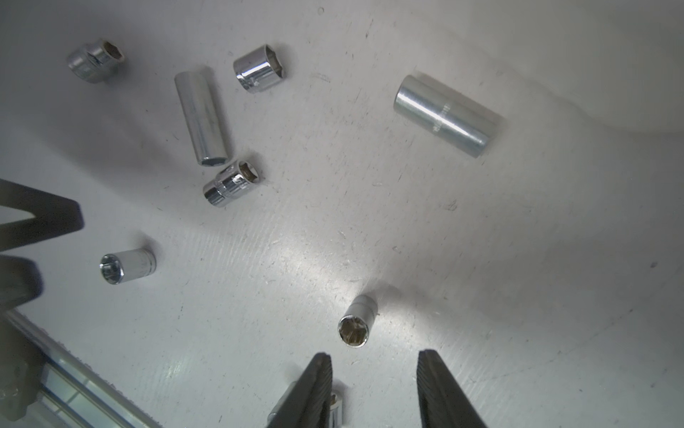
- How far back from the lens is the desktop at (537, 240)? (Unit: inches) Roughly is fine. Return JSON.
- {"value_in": 5}
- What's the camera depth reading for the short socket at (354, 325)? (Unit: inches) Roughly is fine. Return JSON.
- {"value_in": 5}
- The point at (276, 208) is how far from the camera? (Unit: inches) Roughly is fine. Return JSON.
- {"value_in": 6}
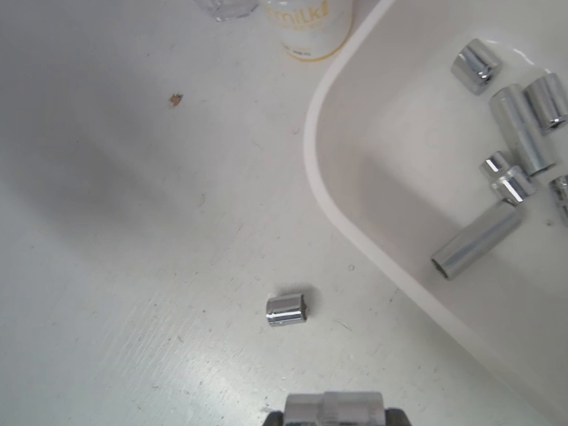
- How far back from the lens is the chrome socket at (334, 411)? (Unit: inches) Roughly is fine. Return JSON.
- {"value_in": 3}
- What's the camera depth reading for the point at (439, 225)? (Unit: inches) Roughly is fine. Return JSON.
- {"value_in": 7}
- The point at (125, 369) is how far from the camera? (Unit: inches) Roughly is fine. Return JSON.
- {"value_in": 8}
